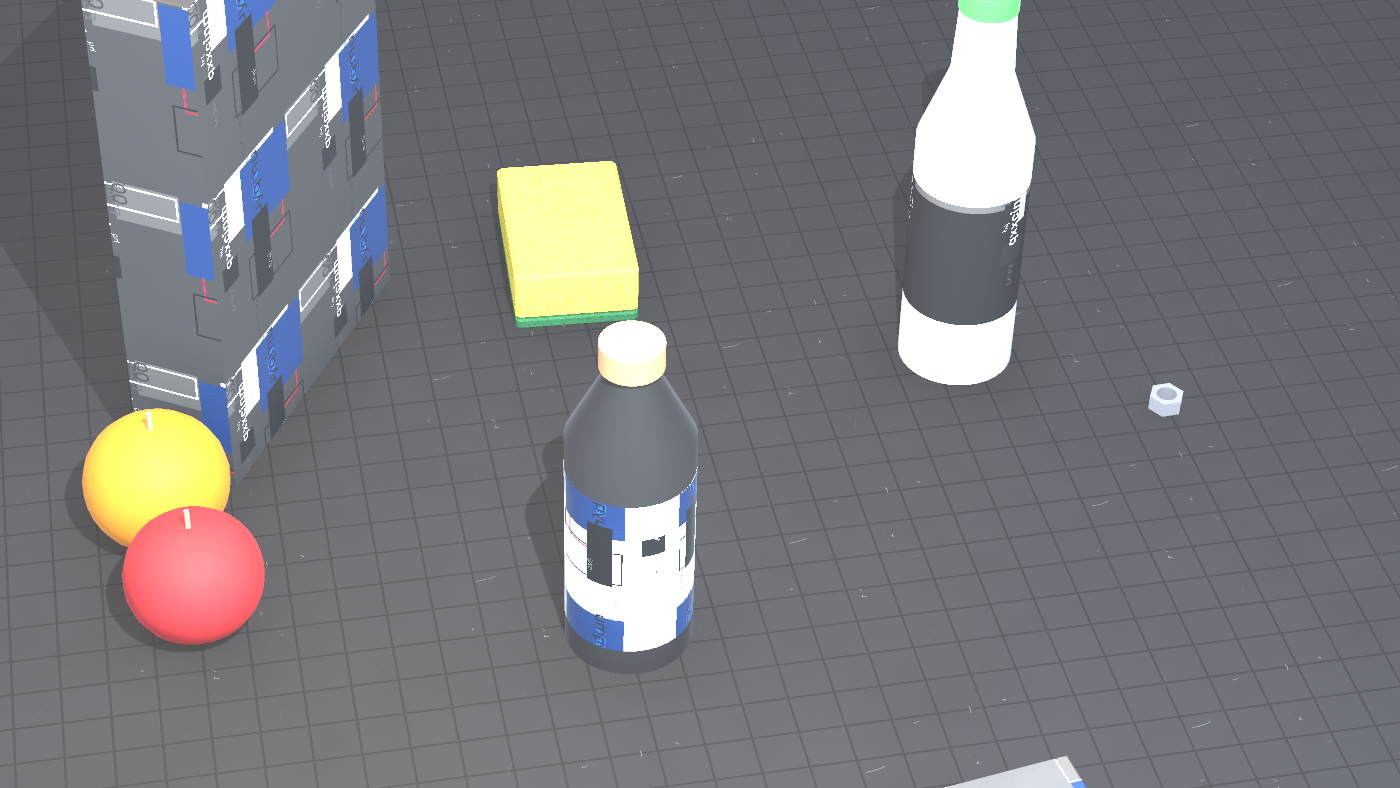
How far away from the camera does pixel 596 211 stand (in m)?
1.613

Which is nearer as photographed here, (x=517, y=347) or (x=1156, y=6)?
(x=517, y=347)

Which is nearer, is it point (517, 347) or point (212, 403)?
point (212, 403)

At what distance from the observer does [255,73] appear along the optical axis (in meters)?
1.389

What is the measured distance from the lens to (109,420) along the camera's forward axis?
152.3 centimetres

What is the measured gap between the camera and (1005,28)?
1441 mm

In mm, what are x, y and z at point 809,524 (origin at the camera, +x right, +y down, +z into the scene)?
(54, 65, 1476)

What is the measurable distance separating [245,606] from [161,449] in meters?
0.091

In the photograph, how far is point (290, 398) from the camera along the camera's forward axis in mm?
1525

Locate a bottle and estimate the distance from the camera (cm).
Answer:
[630, 509], 132.6 cm

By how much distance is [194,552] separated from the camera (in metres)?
1.365

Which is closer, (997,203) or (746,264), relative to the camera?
(997,203)

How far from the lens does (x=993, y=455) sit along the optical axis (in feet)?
4.985

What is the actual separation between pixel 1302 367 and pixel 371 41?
1.700 ft

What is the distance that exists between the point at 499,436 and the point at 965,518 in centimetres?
24.1

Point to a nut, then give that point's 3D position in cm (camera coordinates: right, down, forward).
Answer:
(1165, 399), at (24.3, 0.3, 155.6)

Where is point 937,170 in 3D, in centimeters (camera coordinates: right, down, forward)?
(11.8, -11.1, 148.3)

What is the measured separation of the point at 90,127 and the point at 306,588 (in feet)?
1.363

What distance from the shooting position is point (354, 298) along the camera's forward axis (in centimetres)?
157.6
